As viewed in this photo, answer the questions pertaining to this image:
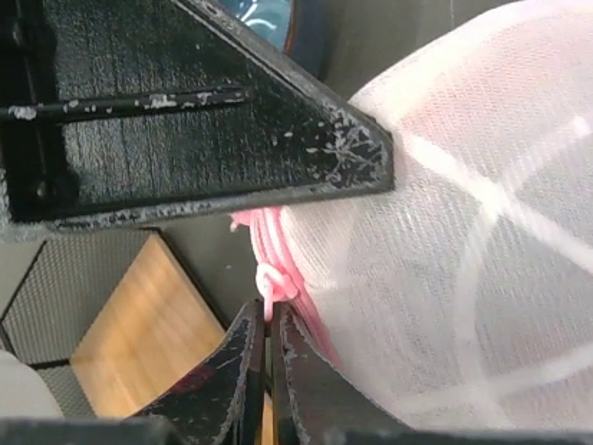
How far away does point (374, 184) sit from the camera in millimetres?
125

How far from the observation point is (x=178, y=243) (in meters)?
0.429

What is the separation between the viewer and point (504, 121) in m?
0.123

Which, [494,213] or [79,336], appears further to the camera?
[79,336]

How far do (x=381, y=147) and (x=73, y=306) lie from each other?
0.377 meters

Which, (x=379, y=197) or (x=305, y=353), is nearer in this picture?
(x=305, y=353)

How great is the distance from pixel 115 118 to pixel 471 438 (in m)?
0.101

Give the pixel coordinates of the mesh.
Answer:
[542, 276]

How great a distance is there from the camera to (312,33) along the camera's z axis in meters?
0.323

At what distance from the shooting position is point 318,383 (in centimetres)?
9.0

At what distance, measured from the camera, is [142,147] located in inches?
4.60

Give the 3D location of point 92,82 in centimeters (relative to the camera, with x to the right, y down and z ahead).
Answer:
(-4.1, -2.8, 11.4)

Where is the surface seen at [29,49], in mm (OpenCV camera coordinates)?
(-53, -35, 111)

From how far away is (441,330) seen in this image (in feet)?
0.412

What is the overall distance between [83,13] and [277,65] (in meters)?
0.040

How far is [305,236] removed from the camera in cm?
13.2

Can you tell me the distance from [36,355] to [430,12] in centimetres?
38.9
